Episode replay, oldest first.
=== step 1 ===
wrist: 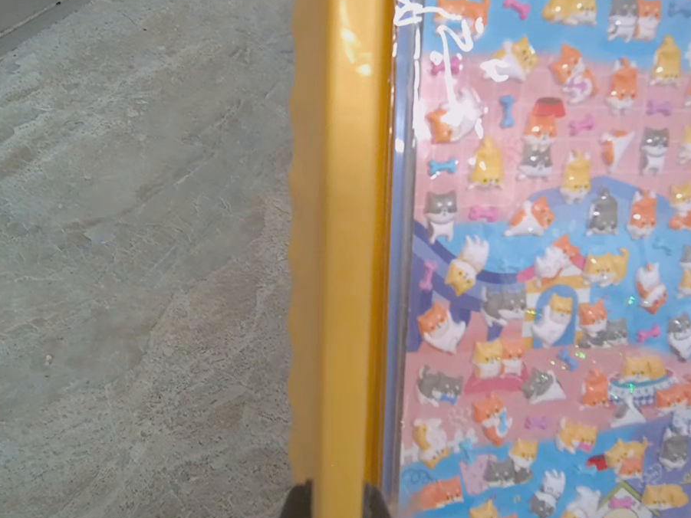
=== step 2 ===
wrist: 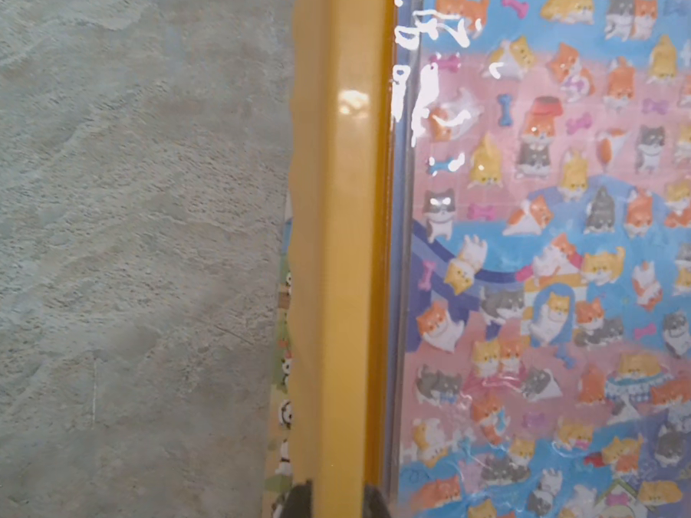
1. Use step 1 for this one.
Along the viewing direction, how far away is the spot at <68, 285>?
Around 278 millimetres.
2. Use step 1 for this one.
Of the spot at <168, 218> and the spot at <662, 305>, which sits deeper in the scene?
The spot at <168, 218>.
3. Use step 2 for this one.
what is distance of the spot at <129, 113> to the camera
Around 228 millimetres.
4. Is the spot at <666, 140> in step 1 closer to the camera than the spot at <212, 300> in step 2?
Yes.
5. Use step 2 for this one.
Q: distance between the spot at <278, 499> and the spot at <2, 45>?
Around 220 millimetres.
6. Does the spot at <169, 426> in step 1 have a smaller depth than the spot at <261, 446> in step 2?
No.
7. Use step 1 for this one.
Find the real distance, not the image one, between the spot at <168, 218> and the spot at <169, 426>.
Around 121 millimetres.
